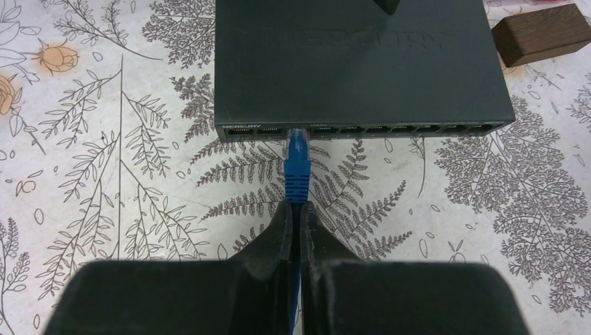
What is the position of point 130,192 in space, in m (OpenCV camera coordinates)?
(-0.085, 0.011, 0.152)

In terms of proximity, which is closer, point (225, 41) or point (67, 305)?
point (67, 305)

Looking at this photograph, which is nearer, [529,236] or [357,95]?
[357,95]

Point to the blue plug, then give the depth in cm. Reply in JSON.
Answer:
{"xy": [297, 157], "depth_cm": 13.7}

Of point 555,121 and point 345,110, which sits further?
point 555,121

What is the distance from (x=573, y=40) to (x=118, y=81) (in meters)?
0.282

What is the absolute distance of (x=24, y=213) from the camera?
14.4 centimetres

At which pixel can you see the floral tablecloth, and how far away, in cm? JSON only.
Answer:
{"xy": [105, 175], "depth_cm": 15.3}

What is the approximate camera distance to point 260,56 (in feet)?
0.467

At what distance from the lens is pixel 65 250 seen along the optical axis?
14.2 cm

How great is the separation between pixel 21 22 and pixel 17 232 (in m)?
0.120

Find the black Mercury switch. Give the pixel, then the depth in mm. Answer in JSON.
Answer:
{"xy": [355, 70], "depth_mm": 144}

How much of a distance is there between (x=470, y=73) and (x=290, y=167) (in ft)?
0.330

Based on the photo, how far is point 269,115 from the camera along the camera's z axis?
13.6cm

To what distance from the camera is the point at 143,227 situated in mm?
148

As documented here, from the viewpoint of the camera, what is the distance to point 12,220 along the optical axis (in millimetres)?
142

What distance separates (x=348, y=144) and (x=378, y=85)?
40mm

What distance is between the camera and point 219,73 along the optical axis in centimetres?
13.9

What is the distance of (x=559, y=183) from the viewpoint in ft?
0.593

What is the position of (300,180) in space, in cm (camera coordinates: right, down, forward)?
(0.1, 0.4, 13.7)
